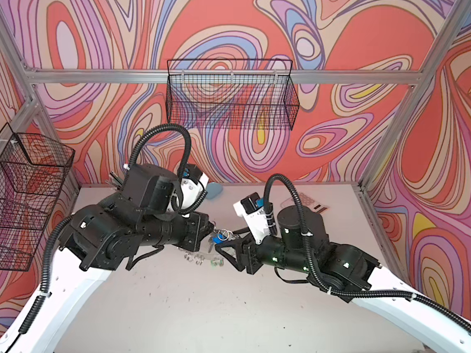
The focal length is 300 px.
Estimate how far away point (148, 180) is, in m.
0.41
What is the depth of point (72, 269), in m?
0.38
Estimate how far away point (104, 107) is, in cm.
102.3
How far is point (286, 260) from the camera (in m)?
0.55
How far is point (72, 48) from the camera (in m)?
0.88
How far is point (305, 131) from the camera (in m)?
1.11
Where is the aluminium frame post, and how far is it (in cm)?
(29, 71), 89.5 cm
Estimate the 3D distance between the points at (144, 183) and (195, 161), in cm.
80.8
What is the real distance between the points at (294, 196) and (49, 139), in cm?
72.1
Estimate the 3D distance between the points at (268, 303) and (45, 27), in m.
1.02
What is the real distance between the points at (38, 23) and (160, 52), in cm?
33.5
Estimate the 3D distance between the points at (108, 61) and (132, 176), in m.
0.67
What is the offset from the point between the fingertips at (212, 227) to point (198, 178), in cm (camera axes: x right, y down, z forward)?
-2.7, -9.1, -6.9
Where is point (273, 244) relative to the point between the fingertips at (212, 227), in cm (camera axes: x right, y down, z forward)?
11.4, 3.0, -4.8
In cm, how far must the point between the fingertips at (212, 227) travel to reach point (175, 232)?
13.0
